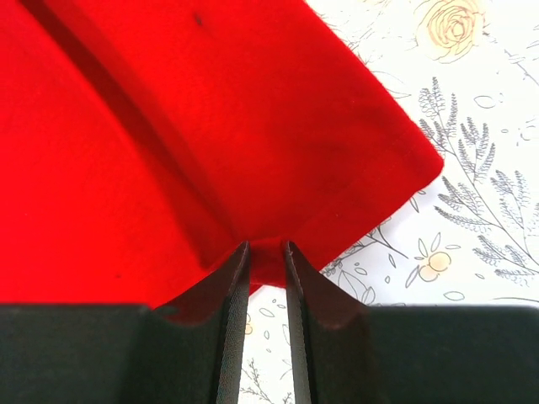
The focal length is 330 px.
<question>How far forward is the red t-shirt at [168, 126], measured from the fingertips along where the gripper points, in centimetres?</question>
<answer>4.4</answer>
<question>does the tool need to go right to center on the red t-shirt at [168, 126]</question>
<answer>No.</answer>
